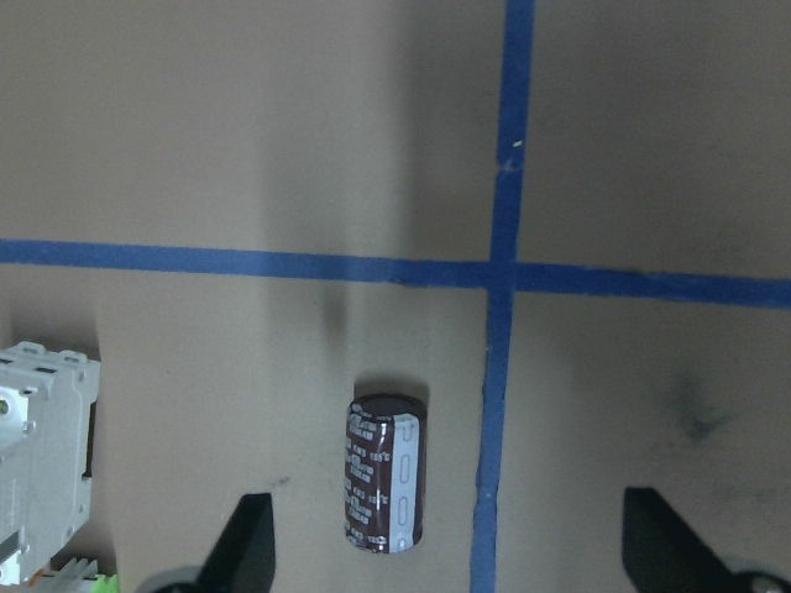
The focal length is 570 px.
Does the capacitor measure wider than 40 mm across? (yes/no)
no
